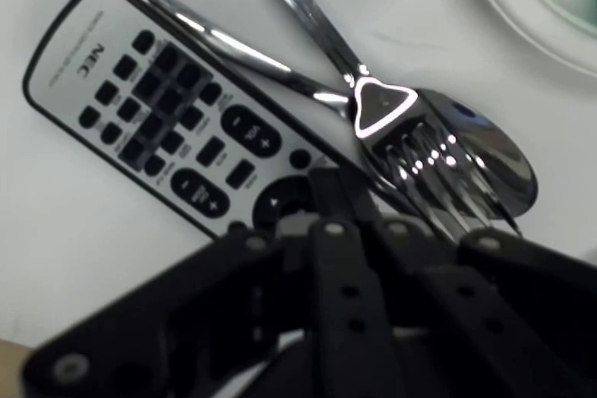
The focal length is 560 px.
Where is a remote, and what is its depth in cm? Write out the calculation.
Pixel: (132, 86)
Edges: (139, 184), (226, 65)
Size in pixels = sqrt((226 - 139)^2 + (184 - 65)^2) = 147 px
Real size ≈ 4.6 cm
Distance from the camera = focal length * real size / size in pixels = 560 * 4.6 / 147 = 17.5 cm
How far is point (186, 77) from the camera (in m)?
0.17
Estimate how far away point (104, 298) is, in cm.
21.7
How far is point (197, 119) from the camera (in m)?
0.17
